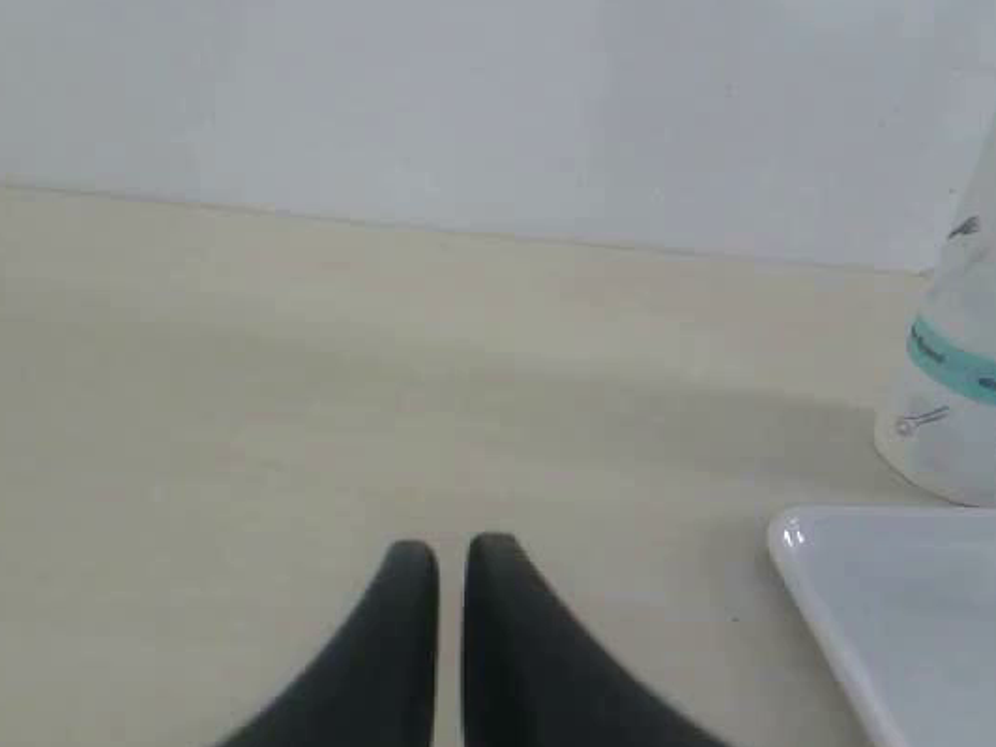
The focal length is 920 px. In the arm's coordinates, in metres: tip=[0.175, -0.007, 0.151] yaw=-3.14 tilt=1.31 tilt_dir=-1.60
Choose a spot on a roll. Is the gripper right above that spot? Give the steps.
Roll: pixel (989, 366)
Spot straight below the gripper: below the picture
Offset right in the picture ≈ 0.248 m
Offset up in the picture ≈ 0.266 m
Picture right, in the arm's axes = (cos(yaw), sin(yaw)) = (cos(-3.14), sin(-3.14)) = (-1.000, -0.002)
Picture up, in the arm's axes = (-sin(yaw), cos(yaw)) = (0.002, -1.000)
Move = offset right · picture right + offset up · picture up = 0.248 · (-1.000, -0.002) + 0.266 · (0.002, -1.000) = (-0.247, -0.266) m
New position = tip + move = (0.175, -0.007) + (-0.247, -0.266) = (-0.072, -0.273) m
Distance to move = √((-0.247)² + (-0.266)²) = 0.363 m
Lined up (within 0.02 m)? 0.363 ≥ 0.02, so no
